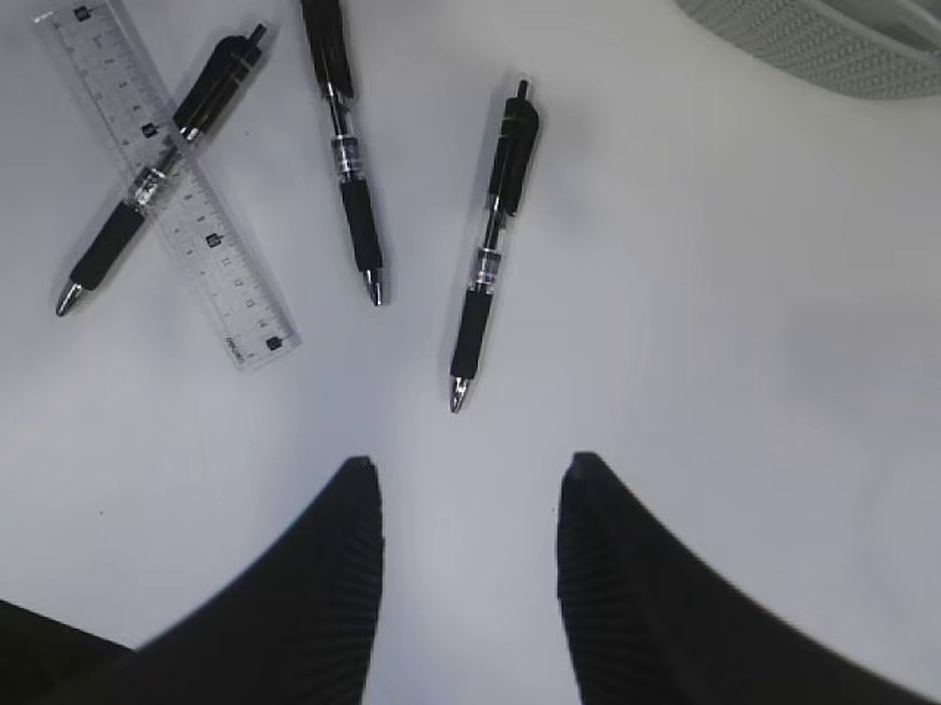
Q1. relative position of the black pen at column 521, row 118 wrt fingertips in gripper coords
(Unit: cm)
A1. right 2.8 cm; up 2.6 cm; forward 21.7 cm

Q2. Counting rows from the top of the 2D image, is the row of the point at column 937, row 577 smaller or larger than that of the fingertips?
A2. larger

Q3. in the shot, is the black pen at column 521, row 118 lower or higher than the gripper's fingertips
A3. higher

